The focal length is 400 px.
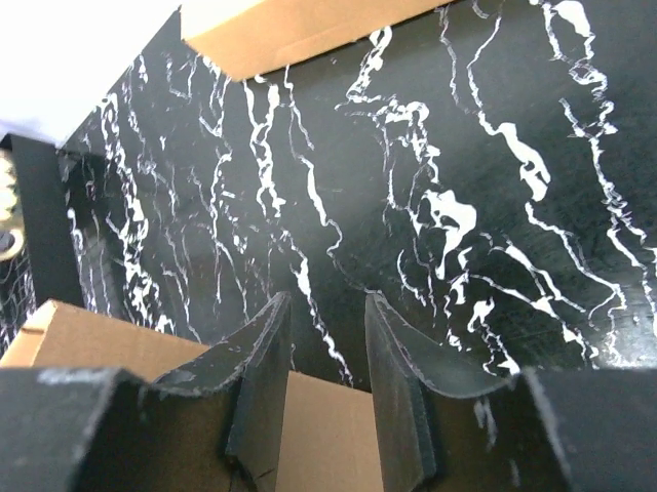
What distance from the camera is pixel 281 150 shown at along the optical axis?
341 millimetres

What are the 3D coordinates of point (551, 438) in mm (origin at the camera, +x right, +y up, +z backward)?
(17, -15, -31)

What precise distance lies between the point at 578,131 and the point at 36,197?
0.560 m

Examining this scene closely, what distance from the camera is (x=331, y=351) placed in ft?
0.990

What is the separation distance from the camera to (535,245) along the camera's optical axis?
0.754 ft

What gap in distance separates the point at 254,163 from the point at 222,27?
0.356 ft

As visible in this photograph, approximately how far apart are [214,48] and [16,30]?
277 millimetres

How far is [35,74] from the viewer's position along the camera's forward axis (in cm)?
48.6

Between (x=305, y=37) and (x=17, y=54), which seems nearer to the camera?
(x=305, y=37)

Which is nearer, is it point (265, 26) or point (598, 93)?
point (598, 93)

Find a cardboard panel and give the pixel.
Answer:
[329, 431]

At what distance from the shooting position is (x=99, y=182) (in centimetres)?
50.7

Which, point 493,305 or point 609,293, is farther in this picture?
point 493,305

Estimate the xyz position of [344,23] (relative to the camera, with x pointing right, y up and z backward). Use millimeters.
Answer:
(9, 165, -289)

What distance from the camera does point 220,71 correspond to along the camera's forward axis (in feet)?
1.285

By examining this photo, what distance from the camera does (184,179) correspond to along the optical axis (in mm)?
411

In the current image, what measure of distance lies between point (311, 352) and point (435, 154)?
0.564 feet

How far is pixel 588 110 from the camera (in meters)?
0.219
